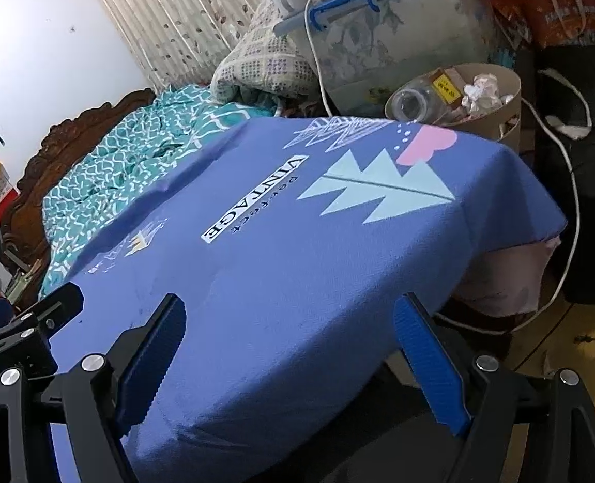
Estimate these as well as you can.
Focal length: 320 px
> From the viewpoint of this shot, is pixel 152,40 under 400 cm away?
yep
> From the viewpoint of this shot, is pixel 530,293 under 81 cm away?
yep
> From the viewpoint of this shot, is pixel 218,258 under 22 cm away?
nope
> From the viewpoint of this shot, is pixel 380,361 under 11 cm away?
nope
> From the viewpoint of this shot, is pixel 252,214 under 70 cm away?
yep
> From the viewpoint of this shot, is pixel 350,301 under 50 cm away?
yep
